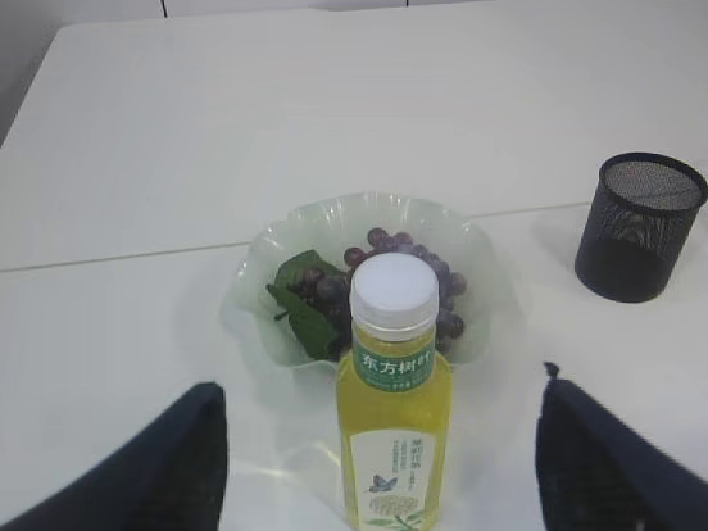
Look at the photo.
distance from camera to point x=308, y=87:
846 mm
3D distance between point x=352, y=0 and point x=308, y=87:
287 mm
direct distance point x=145, y=357–point x=308, y=264:
152 mm
point x=308, y=264 camera range:
503 mm
farther item, point x=218, y=48 vs point x=553, y=346:
Point x=218, y=48
closer to camera (point x=145, y=357 vs point x=180, y=422):
Point x=180, y=422
